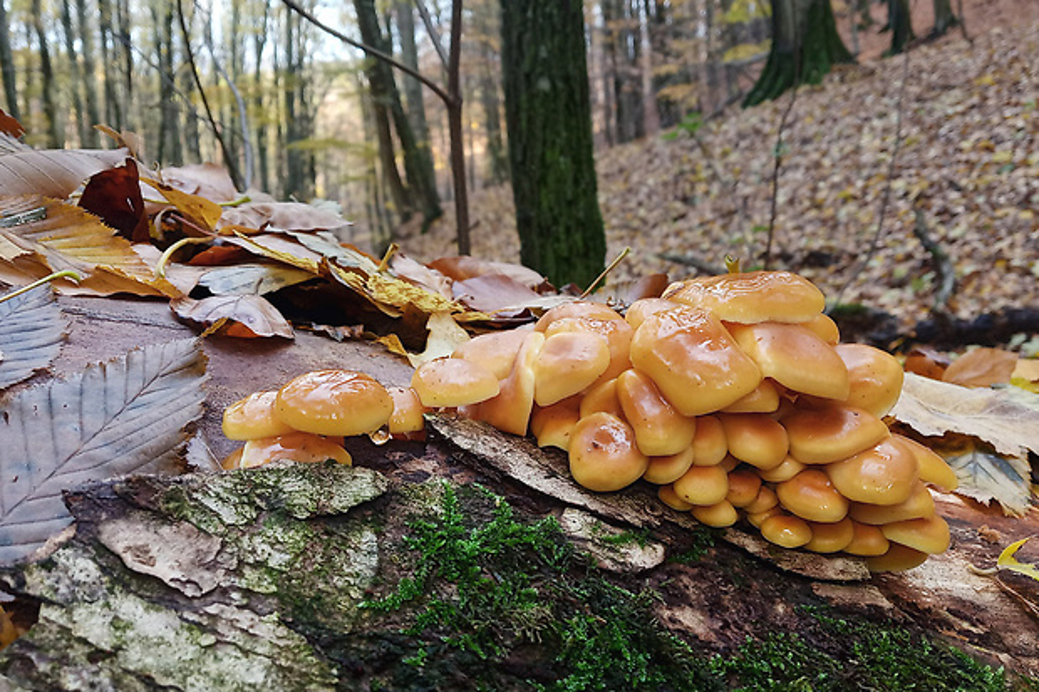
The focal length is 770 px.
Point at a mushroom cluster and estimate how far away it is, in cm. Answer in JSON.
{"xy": [714, 413], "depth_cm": 22.1}
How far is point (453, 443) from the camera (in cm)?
21.8
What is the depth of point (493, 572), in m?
0.19
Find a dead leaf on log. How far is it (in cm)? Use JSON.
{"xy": [235, 312], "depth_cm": 28.1}
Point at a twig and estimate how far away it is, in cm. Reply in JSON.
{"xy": [889, 181], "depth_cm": 75.4}
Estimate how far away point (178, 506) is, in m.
0.18
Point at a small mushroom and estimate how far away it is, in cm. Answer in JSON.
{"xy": [751, 297], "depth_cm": 21.6}
